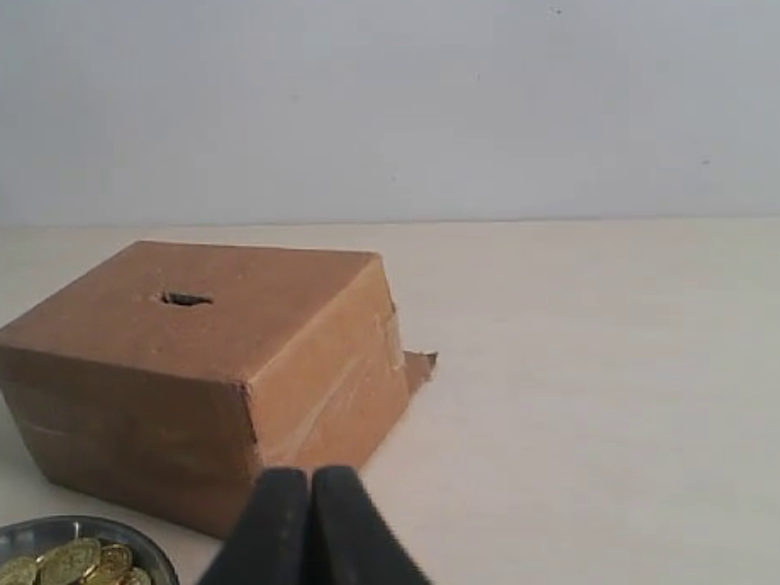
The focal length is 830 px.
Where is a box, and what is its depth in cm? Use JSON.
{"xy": [189, 368], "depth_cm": 39.7}
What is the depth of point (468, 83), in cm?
69.0
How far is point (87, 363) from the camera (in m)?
0.435
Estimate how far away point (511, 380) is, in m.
0.522
